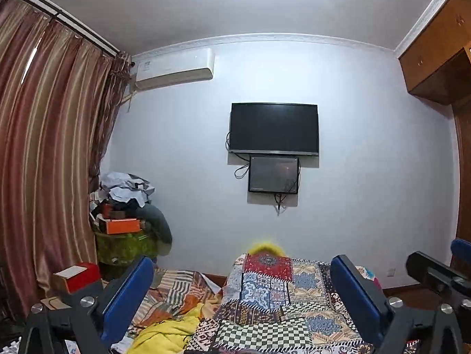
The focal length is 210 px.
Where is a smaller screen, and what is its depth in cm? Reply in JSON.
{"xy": [273, 174], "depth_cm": 163.9}
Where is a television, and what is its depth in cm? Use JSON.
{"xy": [274, 128], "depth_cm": 163.8}
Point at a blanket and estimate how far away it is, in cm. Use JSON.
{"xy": [158, 343], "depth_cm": 46.8}
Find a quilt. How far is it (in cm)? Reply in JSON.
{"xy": [269, 305], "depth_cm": 76.6}
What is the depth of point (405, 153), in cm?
151.8
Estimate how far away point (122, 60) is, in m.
1.678
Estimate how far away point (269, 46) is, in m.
1.690
